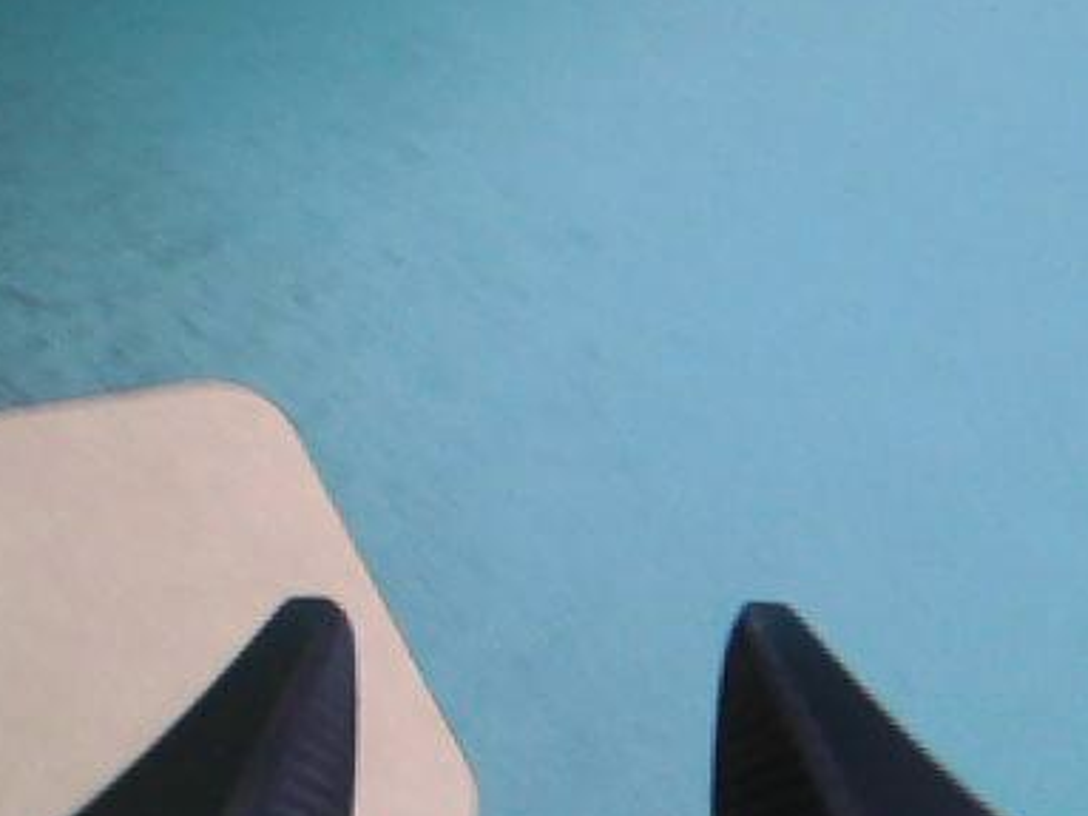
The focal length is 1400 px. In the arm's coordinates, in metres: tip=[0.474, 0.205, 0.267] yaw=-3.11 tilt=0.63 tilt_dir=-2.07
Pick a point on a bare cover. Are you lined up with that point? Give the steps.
Bare cover: pixel (100, 598)
Going straight down, the gripper lands at: (213, 619)
Offset right in the picture ~ -0.023 m
Offset up in the picture ~ 0.004 m
Picture right, in the arm's axes = (cos(yaw), sin(yaw)) = (cos(-3.11), sin(-3.11)) = (-1.000, -0.032)
Picture up, in the arm's axes = (-sin(yaw), cos(yaw)) = (0.032, -1.000)
Move = offset right * picture right + offset up * picture up = -0.023 * (-1.000, -0.032) + 0.004 * (0.032, -1.000) = (0.023, -0.003) m
Target = tip + move = (0.474, 0.205) + (0.023, -0.003) = (0.497, 0.202) m
Distance to move = sqrt(0.023**2 + (-0.003)**2) = 0.023 m
Lined up (within 0.02 m)? 0.023 >= 0.02, so no
